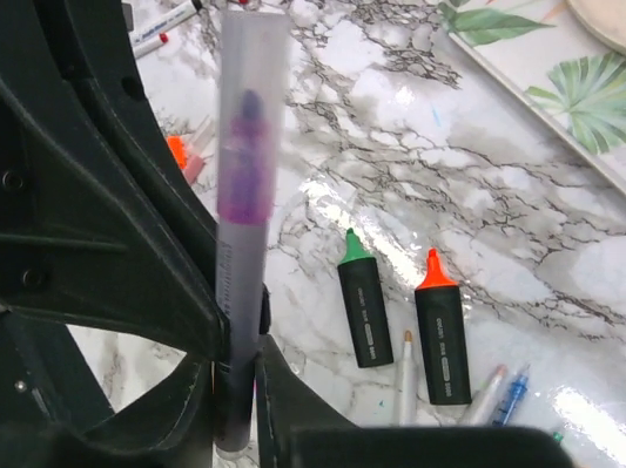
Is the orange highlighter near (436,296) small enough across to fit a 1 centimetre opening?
No.
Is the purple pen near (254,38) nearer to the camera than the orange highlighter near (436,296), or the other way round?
The purple pen.
